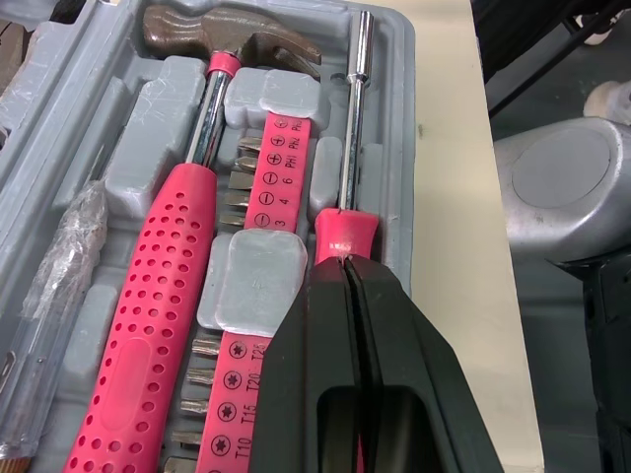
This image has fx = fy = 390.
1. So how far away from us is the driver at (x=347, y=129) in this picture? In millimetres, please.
I'd estimate 134 millimetres.
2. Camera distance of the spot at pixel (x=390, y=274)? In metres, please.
Around 0.084 metres.
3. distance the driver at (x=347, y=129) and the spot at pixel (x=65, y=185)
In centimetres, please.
Just about 9.4 centimetres.
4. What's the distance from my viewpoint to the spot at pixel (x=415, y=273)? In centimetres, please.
Depth: 12.8 centimetres.
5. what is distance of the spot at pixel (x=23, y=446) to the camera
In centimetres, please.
The depth is 9.6 centimetres.
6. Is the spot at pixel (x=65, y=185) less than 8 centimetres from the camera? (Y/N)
N
